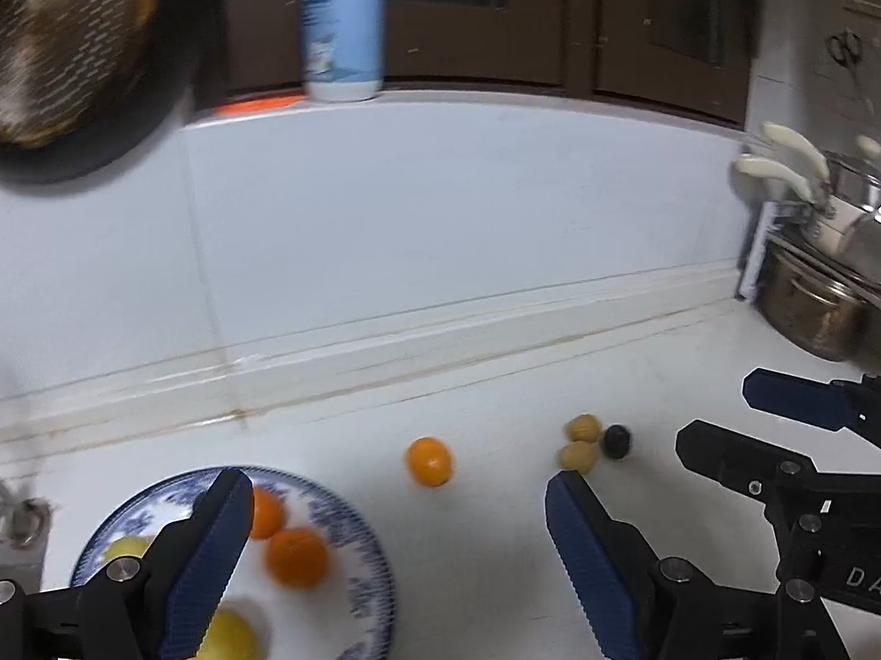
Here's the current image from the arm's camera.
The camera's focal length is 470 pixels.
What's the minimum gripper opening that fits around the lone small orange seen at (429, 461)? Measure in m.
Something like 0.034 m.

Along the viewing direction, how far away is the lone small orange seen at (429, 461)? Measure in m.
It's roughly 0.323 m from the lens.

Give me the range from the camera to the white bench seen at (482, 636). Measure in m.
Maybe 0.235 m.

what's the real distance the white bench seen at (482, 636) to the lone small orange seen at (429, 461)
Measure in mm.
About 129 mm.

